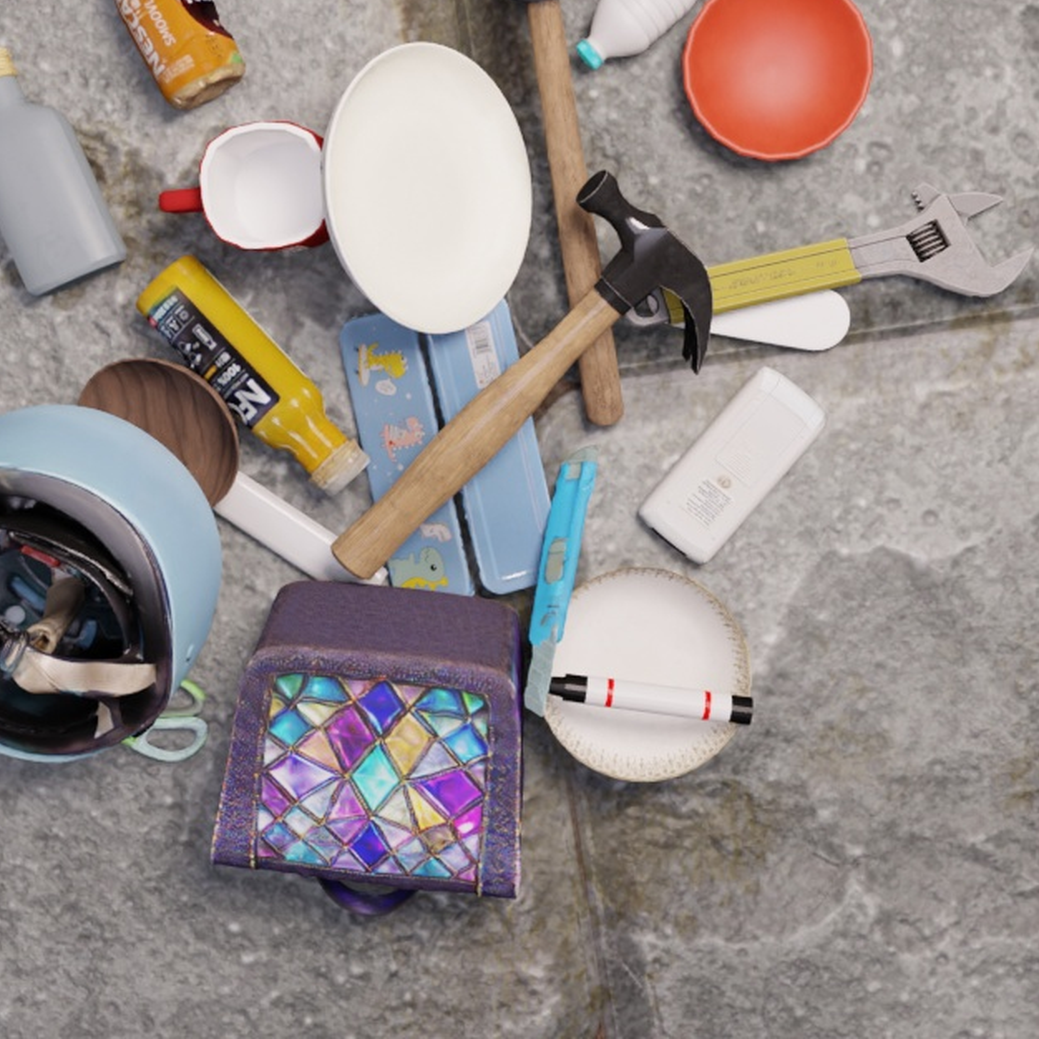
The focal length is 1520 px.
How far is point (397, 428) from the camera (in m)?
1.019
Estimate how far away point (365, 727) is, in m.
0.956
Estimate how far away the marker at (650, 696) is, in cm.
99.6
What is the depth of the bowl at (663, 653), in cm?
103.7
